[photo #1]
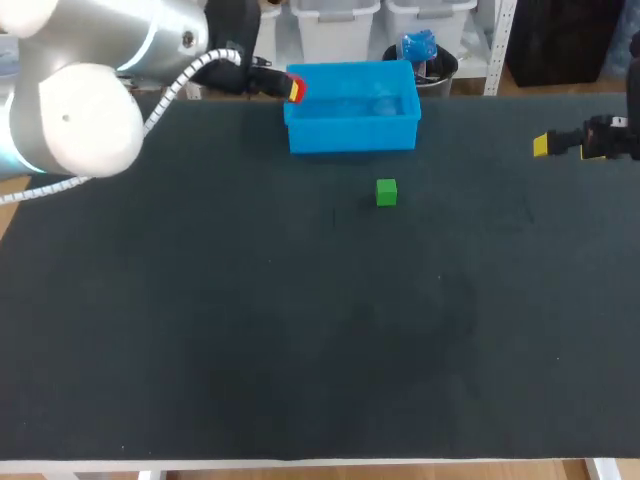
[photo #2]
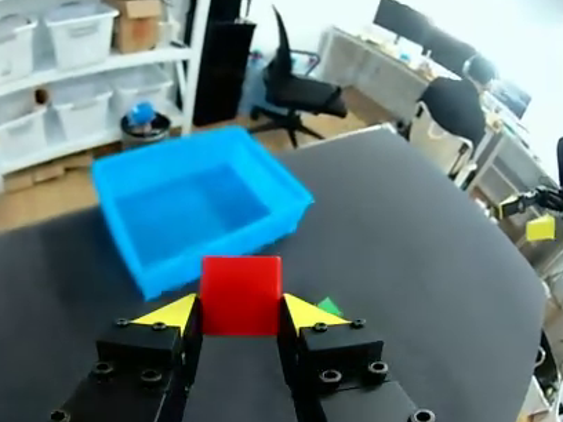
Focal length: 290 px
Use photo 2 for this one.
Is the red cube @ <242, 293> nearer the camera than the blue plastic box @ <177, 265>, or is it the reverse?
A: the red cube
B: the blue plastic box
A

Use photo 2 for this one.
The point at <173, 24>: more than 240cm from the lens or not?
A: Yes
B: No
B

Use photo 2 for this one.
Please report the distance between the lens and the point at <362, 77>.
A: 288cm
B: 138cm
A

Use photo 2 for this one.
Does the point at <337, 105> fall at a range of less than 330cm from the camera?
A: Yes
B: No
A

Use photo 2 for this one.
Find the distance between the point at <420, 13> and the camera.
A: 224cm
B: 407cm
A

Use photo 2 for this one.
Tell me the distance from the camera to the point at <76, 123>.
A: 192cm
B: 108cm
B

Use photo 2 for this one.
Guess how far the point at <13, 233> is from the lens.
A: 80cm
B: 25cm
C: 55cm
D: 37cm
B

